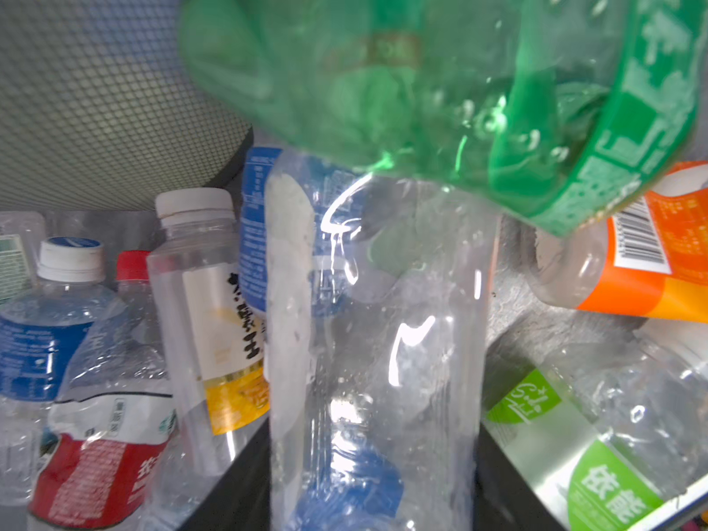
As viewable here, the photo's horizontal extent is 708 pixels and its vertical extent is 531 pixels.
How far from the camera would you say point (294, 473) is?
0.064 m

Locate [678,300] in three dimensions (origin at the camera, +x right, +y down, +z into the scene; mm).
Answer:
(127, 13, 112)

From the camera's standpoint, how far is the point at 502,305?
0.176 meters

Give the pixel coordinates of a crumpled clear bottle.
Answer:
(375, 344)

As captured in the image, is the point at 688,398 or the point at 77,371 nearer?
the point at 688,398

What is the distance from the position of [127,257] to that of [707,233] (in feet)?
0.982

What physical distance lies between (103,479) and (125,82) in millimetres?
194

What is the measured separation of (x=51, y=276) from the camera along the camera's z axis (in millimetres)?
189

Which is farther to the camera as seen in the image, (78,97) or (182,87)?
(182,87)

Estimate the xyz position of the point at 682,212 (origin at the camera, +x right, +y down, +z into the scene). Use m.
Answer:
(0.139, -0.021, 0.121)

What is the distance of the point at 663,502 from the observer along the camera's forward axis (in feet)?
0.391

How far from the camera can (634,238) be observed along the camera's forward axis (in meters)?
0.116

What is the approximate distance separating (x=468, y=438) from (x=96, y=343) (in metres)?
0.219

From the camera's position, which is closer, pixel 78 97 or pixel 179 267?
pixel 78 97

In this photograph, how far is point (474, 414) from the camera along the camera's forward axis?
0.069 metres

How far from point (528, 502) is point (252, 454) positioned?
0.062 metres

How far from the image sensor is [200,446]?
0.574 feet

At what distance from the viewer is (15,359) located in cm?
18.2
